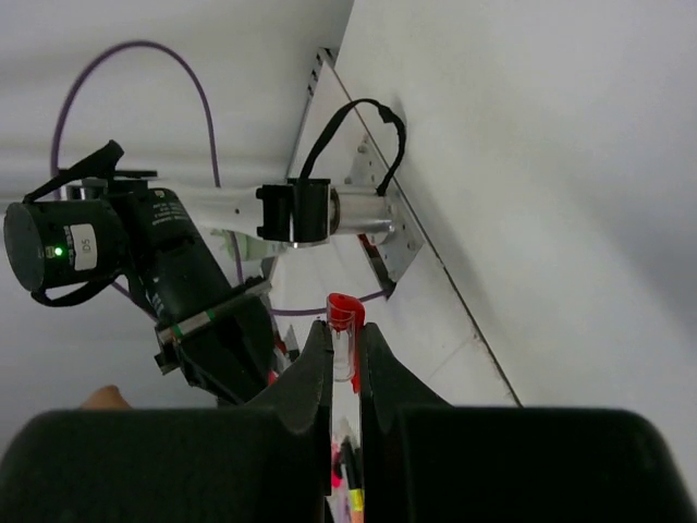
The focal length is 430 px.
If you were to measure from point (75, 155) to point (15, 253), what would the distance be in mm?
596

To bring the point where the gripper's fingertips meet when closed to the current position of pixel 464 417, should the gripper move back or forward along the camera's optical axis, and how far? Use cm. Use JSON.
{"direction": "back", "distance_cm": 11.3}

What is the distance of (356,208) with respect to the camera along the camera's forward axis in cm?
54.1

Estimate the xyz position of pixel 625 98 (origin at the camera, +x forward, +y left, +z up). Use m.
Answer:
(0.299, -0.190, 0.119)

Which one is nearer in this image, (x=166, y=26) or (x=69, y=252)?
(x=69, y=252)

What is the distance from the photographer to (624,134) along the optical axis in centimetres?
30.1

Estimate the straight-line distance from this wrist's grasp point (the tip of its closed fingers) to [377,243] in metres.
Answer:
0.447

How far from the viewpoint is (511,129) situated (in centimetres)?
38.9

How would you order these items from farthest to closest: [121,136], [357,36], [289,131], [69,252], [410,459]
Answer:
[289,131], [121,136], [357,36], [69,252], [410,459]

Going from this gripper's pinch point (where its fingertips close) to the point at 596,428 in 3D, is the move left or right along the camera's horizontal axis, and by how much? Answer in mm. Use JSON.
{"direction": "right", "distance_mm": 22}

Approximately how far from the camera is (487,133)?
0.415 meters

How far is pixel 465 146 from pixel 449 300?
166 mm

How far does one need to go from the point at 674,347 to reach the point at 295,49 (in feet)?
2.303

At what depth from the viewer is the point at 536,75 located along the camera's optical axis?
0.361 meters

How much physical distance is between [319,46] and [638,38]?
57.4cm

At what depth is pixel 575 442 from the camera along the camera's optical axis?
0.108ft

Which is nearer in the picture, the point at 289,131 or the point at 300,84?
the point at 300,84

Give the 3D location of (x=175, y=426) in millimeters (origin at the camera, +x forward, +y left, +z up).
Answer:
(33, 14, -13)

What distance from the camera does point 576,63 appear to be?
1.076ft

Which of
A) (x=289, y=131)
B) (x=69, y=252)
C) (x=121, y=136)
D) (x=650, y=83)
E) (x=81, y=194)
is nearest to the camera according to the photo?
(x=69, y=252)

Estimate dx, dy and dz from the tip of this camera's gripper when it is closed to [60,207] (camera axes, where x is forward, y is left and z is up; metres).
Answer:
(0.118, 0.183, 0.059)

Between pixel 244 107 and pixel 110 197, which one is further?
pixel 244 107

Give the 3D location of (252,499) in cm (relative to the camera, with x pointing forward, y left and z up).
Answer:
(4.1, 1.0, -2.2)

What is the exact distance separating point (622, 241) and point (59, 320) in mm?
1249

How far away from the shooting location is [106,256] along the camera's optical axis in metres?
0.283

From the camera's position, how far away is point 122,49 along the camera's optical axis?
2.149ft

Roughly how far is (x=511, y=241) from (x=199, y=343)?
0.286m
